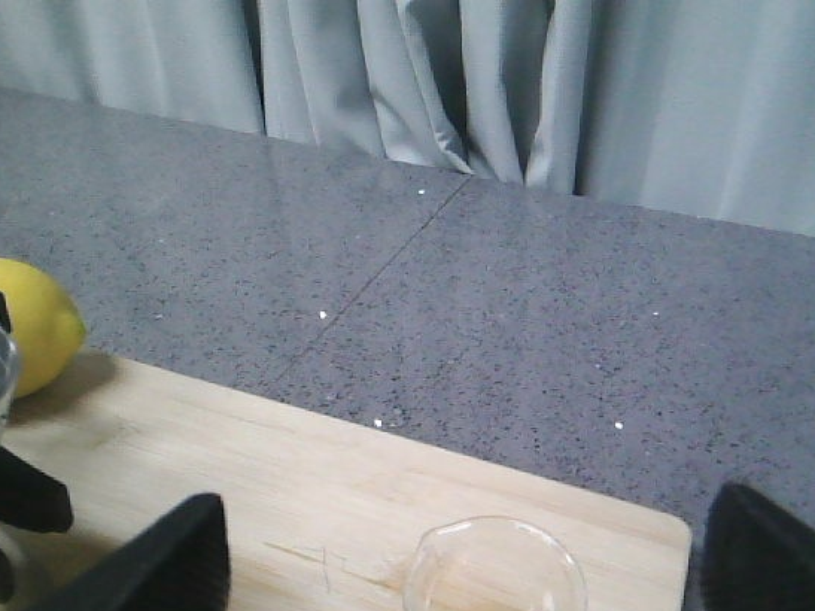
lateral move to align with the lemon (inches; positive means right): -7.2
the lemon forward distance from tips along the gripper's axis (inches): 7.9
